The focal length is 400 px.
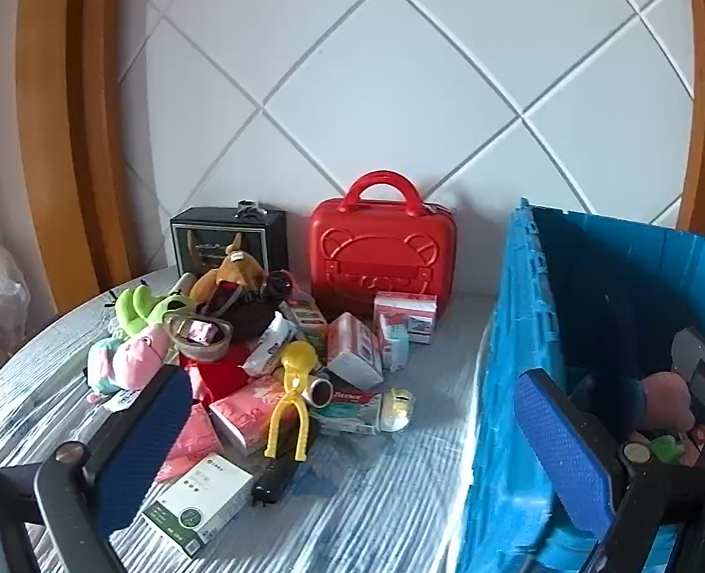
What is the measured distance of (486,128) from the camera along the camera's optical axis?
2.476 ft

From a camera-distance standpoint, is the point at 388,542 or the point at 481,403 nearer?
the point at 388,542

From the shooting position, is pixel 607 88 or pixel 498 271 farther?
pixel 498 271

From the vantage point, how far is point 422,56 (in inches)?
28.10

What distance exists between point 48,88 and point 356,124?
88.0 cm

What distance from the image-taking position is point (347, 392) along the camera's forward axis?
0.61m

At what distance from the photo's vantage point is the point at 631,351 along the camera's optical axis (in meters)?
0.39

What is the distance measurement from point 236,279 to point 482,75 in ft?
2.15

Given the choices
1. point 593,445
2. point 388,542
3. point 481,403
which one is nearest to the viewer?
point 593,445

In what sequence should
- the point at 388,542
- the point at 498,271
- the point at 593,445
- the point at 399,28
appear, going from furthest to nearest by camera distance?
the point at 498,271
the point at 399,28
the point at 388,542
the point at 593,445

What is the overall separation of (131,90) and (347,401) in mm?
974

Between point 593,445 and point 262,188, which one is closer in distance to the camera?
point 593,445

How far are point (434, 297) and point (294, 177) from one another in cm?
43.3

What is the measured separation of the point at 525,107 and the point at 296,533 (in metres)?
0.86

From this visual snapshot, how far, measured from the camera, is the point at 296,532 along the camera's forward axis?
1.322ft

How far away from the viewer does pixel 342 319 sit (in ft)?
2.22

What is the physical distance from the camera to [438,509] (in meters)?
0.43

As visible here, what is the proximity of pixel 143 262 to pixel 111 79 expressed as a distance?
55.2 centimetres

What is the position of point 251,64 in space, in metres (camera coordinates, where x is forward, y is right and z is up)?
(0.789, -0.235, 0.512)

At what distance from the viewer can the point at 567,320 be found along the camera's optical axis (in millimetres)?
623

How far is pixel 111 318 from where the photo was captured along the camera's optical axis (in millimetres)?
800

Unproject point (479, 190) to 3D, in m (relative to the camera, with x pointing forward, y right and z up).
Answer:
(0.819, 0.282, 0.208)

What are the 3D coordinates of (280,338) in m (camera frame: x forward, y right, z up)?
(0.586, -0.109, -0.079)
